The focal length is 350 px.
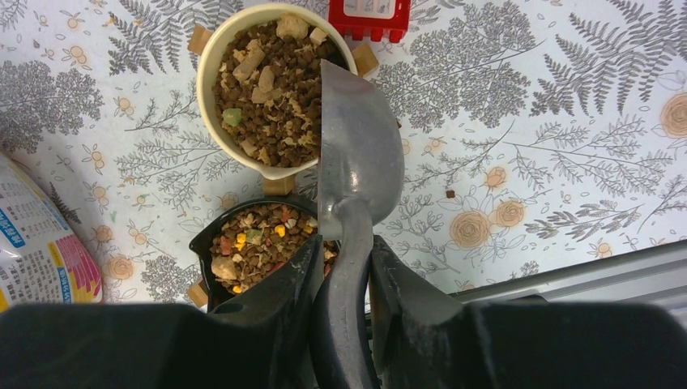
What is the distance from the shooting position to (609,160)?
12.93 inches

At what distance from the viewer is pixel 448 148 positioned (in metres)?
0.331

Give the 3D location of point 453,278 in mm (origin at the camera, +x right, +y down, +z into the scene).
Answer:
(110, 82, 361)

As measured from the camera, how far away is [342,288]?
105 mm

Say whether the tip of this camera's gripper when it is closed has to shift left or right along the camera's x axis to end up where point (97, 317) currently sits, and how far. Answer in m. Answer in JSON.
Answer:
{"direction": "left", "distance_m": 0.023}

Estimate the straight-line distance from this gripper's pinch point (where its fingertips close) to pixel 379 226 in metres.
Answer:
0.204

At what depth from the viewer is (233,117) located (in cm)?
27.9

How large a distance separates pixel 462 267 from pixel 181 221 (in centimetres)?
29.0

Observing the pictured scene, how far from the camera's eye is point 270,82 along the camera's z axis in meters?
0.264

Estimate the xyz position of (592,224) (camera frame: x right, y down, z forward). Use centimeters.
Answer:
(24.3, 2.5, 34.3)

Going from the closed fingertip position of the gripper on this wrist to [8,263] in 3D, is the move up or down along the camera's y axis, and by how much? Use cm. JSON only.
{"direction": "down", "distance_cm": 2.9}

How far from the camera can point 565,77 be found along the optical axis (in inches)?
12.32

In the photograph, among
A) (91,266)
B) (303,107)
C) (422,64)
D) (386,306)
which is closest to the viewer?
(386,306)

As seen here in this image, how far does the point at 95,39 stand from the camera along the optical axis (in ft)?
1.041

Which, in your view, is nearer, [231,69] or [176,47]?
[231,69]

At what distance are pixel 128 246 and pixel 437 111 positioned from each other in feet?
1.117

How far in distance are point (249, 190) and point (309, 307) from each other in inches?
10.31

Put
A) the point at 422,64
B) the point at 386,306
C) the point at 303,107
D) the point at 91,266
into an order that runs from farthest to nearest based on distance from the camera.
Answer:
the point at 91,266 > the point at 422,64 > the point at 303,107 > the point at 386,306

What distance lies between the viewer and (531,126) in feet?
1.061

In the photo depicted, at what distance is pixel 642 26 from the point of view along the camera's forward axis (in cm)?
30.1

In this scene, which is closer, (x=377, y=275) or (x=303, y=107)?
(x=377, y=275)

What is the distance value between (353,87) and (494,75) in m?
0.210

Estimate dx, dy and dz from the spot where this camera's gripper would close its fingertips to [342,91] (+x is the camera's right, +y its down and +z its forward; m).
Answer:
(-0.001, -0.065, 0.006)

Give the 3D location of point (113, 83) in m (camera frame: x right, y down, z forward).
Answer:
(-0.220, -0.108, 0.326)

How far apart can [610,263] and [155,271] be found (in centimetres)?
47.3

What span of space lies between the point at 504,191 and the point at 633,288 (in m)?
0.176

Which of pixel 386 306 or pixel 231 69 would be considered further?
pixel 231 69
